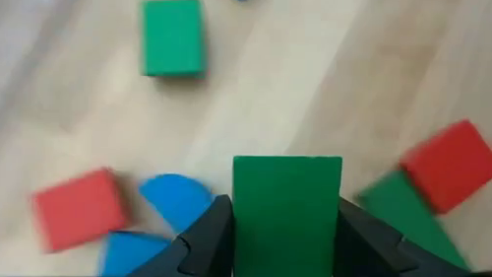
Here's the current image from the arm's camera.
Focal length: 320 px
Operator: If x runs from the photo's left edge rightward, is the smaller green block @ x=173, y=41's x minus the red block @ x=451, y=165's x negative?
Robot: yes
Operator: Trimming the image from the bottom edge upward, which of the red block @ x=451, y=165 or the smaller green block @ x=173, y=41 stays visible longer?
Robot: the smaller green block
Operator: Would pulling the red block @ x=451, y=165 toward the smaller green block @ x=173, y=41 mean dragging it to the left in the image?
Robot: yes
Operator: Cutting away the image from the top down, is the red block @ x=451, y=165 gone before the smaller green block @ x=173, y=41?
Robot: no
